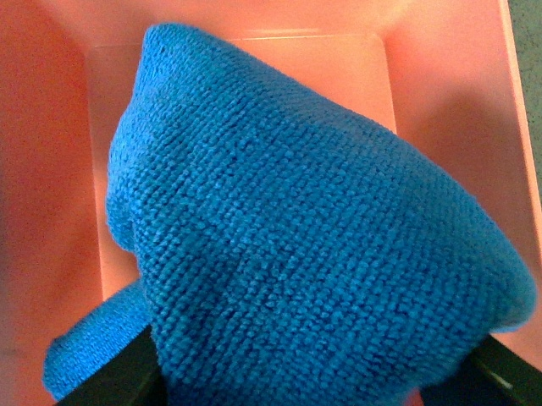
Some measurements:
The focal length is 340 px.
In three-dimensional space, how far apart are the surface at (341, 379) and the blue towel at pixel (305, 245)? Reply in plain English. -> roughly 2.5 centimetres
what's the real distance the surface at (167, 339) to the surface at (277, 135)
Reply in plain English. -> Roughly 4.8 centimetres.
What is the direct line distance between the surface at (267, 353) and the surface at (229, 295)? Reply in plain English. -> ~1.3 centimetres
In three-dimensional space, how far apart are the surface at (363, 19) and the surface at (158, 310)? Reply in plain English. -> About 23.4 centimetres, straight-line.
From where this photo was taken, how far away is the blue towel at pixel (305, 245)? Reply in plain English. -> Maybe 6.7 centimetres.
